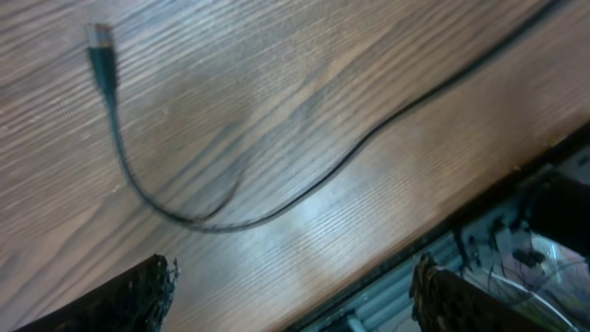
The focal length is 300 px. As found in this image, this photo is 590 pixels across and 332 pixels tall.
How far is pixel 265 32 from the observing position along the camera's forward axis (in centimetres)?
21.3

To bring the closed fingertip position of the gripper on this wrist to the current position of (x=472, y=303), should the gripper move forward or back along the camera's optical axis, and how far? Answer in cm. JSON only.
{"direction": "back", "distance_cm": 2.8}

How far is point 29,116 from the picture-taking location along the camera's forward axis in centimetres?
18.9

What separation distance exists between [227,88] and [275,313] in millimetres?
220

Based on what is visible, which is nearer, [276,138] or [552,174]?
[276,138]

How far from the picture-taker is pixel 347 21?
0.741 feet

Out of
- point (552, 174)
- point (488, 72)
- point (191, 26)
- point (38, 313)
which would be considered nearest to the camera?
point (191, 26)

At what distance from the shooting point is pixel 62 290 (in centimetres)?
23.0

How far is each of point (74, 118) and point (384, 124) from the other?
0.235 meters

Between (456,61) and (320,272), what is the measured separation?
9.17 inches

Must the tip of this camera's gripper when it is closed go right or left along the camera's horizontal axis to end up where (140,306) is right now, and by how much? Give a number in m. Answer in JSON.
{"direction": "left", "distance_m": 0.041}

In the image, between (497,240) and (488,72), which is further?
(497,240)

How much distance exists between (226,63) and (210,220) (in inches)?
4.91

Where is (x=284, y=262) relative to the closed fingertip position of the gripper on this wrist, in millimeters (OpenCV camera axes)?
(-10, 56, 185)

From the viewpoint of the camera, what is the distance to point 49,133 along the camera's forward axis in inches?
7.67

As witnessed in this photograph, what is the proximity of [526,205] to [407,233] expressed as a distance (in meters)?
0.119

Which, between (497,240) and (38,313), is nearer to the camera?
(38,313)

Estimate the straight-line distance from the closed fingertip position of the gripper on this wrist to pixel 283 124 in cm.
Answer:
15.8

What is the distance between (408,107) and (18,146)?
291mm

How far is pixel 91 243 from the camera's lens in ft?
0.738

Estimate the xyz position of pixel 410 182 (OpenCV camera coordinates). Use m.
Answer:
(0.112, 0.015, 0.291)

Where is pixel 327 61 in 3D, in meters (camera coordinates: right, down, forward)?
(0.024, -0.081, 0.232)

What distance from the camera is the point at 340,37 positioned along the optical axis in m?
0.228

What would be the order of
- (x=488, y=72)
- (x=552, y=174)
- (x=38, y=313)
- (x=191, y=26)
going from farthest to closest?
1. (x=552, y=174)
2. (x=488, y=72)
3. (x=38, y=313)
4. (x=191, y=26)

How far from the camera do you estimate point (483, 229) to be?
0.303 metres

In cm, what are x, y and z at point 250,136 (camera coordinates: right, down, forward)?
(-3.6, -2.4, 23.3)

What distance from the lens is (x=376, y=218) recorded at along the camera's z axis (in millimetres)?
294
